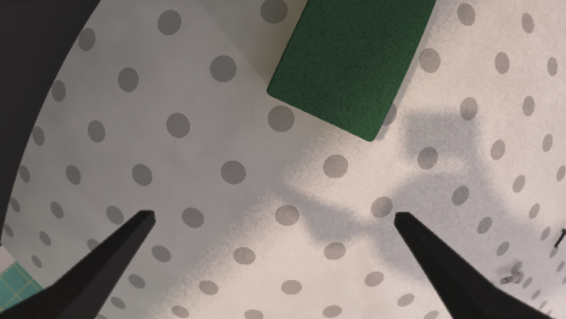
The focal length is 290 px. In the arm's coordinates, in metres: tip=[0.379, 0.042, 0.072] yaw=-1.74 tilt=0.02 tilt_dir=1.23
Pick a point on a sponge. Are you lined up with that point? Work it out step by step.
Sponge: pixel (354, 39)
Where the gripper would land: (278, 147)
Gap right in the image ≈ 0.042 m
Gap up in the image ≈ 0.072 m
Image right, in the arm's axes = (cos(yaw), sin(yaw)) = (cos(-1.74), sin(-1.74)) = (-0.168, -0.986)
Image up, in the arm's axes = (-sin(yaw), cos(yaw)) = (0.986, -0.168)
Move = gap right * image right + gap up * image up = 0.042 * (-0.168, -0.986) + 0.072 * (0.986, -0.168) = (0.064, -0.054) m
Goal = tip + move = (0.379, 0.042) + (0.064, -0.054) = (0.443, -0.012) m
Distance to move = sqrt(0.064^2 + (-0.054)^2) = 0.084 m
Lined up (within 0.02 m)? 0.084 >= 0.02, so no
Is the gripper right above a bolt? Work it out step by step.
Bolt: pixel (513, 278)
Where the gripper would land: (278, 147)
Gap right in the image ≈ 0.266 m
Gap up in the image ≈ -0.154 m
Image right, in the arm's axes = (cos(yaw), sin(yaw)) = (cos(-1.74), sin(-1.74)) = (-0.168, -0.986)
Image up, in the arm's axes = (-sin(yaw), cos(yaw)) = (0.986, -0.168)
Move = gap right * image right + gap up * image up = 0.266 * (-0.168, -0.986) + (-0.154) * (0.986, -0.168) = (-0.197, -0.236) m
Goal = tip + move = (0.379, 0.042) + (-0.197, -0.236) = (0.182, -0.194) m
Distance to move = sqrt((-0.197)^2 + (-0.236)^2) = 0.307 m
Lined up (within 0.02 m)? 0.307 >= 0.02, so no
